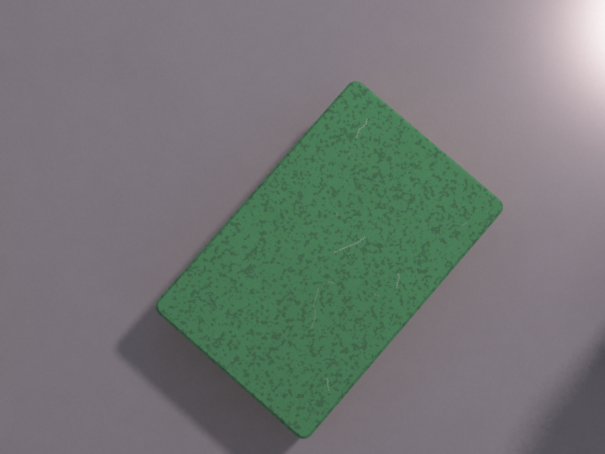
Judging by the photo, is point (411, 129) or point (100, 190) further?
point (100, 190)

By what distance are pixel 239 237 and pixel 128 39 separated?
0.098 metres

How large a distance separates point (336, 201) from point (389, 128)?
33 mm

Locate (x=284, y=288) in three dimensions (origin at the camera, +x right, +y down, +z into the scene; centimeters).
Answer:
(-0.6, 2.2, 35.5)

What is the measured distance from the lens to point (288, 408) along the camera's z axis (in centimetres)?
35.0

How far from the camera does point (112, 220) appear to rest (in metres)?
0.388

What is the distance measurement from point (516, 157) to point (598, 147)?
3.2cm

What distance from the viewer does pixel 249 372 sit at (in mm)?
351

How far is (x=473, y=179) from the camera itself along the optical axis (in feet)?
1.177

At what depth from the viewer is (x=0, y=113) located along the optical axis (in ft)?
1.288

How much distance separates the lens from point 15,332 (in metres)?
0.383

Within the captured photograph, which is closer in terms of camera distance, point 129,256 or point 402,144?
point 402,144

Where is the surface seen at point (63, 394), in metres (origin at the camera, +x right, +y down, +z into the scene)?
(-0.090, 0.063, 0.380)

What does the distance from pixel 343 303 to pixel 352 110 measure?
69 millimetres

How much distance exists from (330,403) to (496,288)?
82 mm

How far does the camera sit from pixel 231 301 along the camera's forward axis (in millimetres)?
354

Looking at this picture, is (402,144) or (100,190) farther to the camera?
(100,190)

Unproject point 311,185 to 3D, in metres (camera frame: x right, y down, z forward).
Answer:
(0.003, -0.015, 0.359)

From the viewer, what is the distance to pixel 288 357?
352mm

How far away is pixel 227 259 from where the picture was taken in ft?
1.167

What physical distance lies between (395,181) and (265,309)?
65 millimetres
